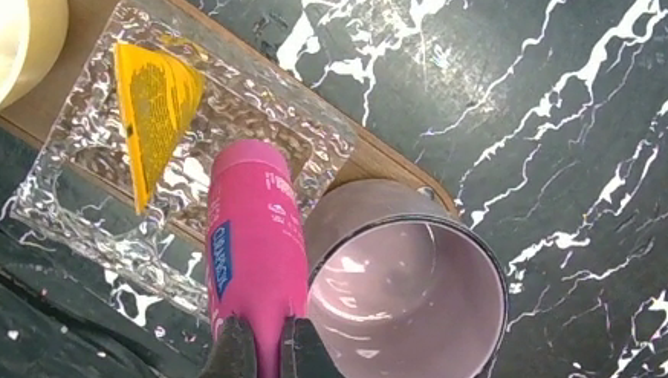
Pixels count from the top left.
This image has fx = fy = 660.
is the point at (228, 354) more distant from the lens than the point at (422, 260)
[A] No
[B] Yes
[A] No
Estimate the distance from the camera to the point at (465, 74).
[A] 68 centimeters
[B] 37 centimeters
[B] 37 centimeters
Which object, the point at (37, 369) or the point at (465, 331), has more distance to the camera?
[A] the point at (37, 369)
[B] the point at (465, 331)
[A] the point at (37, 369)
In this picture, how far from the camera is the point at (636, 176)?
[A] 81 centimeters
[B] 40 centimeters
[B] 40 centimeters
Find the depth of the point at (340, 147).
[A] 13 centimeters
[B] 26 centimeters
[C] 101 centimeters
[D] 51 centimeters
[B] 26 centimeters
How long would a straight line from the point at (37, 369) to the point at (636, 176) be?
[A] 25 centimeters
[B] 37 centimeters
[B] 37 centimeters
